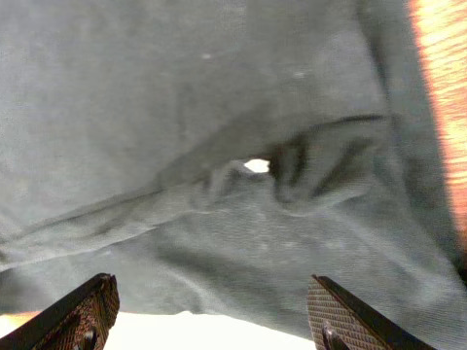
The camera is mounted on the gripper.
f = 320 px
Distance from the end of the fingers to the long dark cloth garment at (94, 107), please.
14.3 centimeters
